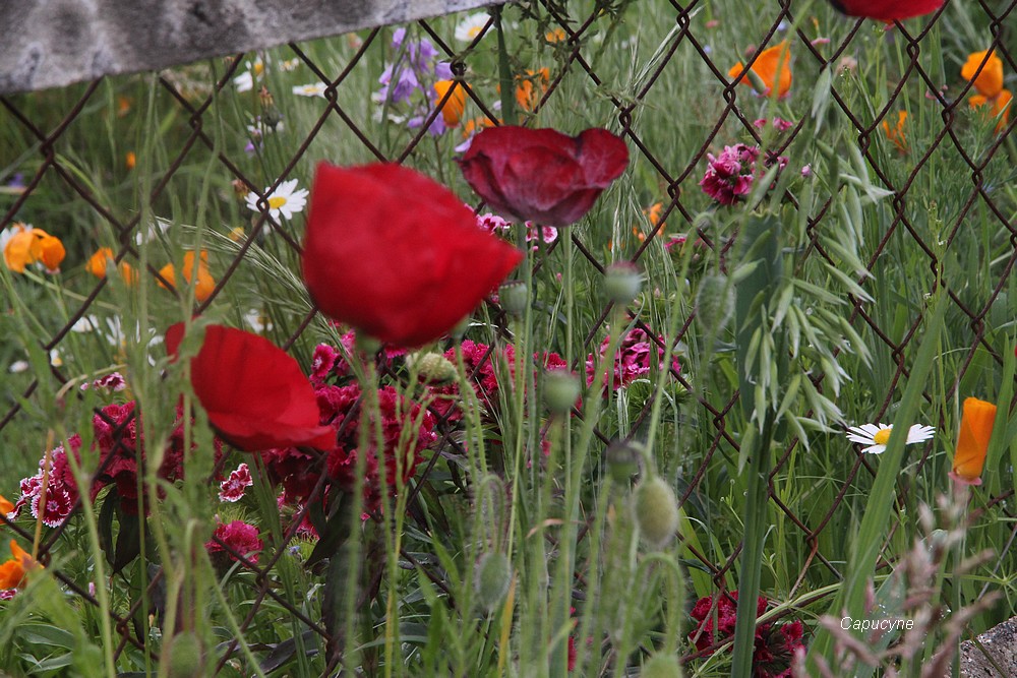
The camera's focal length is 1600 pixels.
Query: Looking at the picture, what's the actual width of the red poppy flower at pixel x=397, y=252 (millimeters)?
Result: 57 mm
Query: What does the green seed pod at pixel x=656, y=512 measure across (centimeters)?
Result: 1.4 cm
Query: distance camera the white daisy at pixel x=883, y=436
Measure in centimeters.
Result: 78.2 cm
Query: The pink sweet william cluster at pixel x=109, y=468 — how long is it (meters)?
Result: 0.089 m
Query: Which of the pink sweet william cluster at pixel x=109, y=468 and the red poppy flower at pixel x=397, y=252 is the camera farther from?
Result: the pink sweet william cluster
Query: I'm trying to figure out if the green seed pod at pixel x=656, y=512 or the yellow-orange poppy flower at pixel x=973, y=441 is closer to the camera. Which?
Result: the green seed pod
